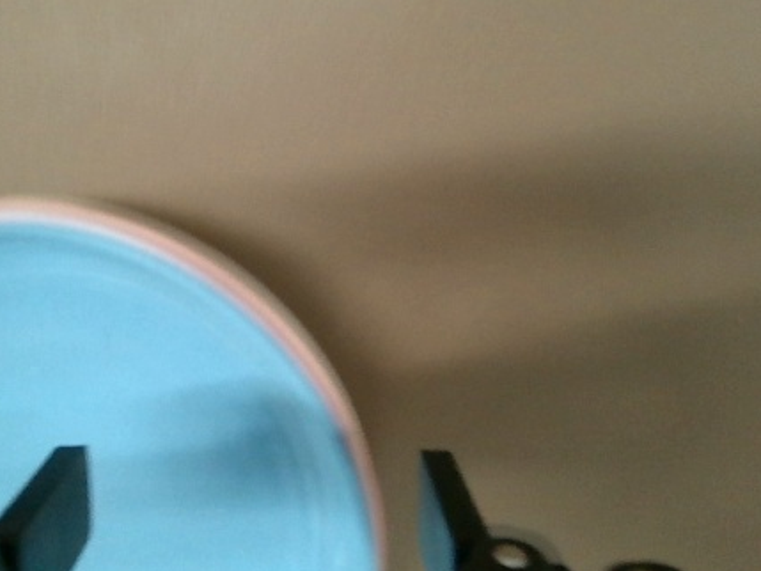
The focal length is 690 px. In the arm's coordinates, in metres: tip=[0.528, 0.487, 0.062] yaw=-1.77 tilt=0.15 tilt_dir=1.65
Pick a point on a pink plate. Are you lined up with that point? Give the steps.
Pink plate: pixel (297, 334)
Where the gripper would land: (285, 408)
Error right in the image ≈ 0.003 m
Error up in the image ≈ 0.022 m
Image right, in the arm's axes = (cos(yaw), sin(yaw)) = (cos(-1.77), sin(-1.77)) = (-0.198, -0.980)
Image up, in the arm's axes = (-sin(yaw), cos(yaw)) = (0.980, -0.198)
Move = error right * image right + error up * image up = 0.003 * (-0.198, -0.980) + 0.022 * (0.980, -0.198) = (0.021, -0.007) m
Target = tip + move = (0.528, 0.487) + (0.021, -0.007) = (0.549, 0.480) m
Length of the move = sqrt(0.021^2 + (-0.007)^2) = 0.022 m
Lined up (within 0.02 m)? 0.022 >= 0.02, so no
